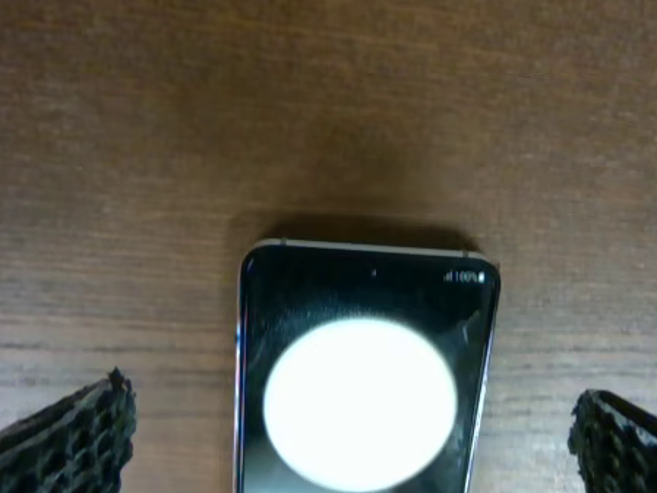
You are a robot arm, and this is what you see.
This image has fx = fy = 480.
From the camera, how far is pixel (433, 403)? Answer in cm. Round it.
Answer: 14
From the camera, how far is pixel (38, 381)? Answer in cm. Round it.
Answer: 15
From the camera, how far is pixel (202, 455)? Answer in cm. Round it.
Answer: 15
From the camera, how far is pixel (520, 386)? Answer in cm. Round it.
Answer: 14
